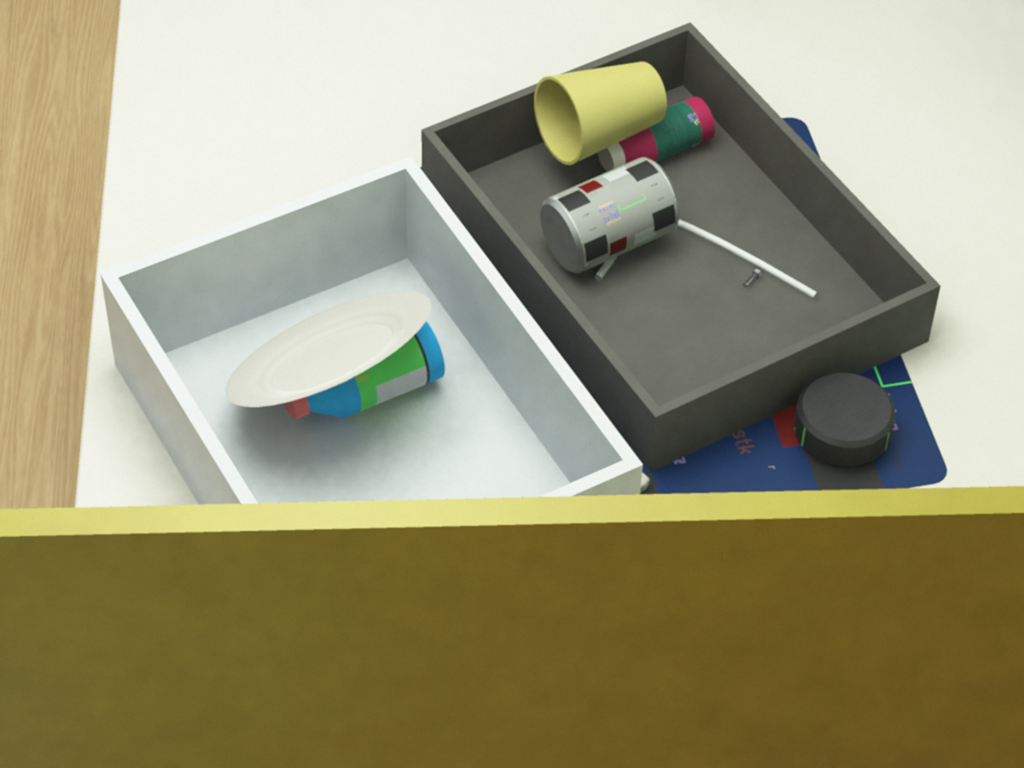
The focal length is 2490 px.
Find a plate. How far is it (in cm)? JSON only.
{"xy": [328, 348], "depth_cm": 215.2}
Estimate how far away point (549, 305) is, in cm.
220.6
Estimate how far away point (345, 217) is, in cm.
222.3
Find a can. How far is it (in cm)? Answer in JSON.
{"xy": [844, 419], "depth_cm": 215.0}
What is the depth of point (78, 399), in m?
3.036
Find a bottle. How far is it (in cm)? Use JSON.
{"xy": [664, 136], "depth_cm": 236.4}
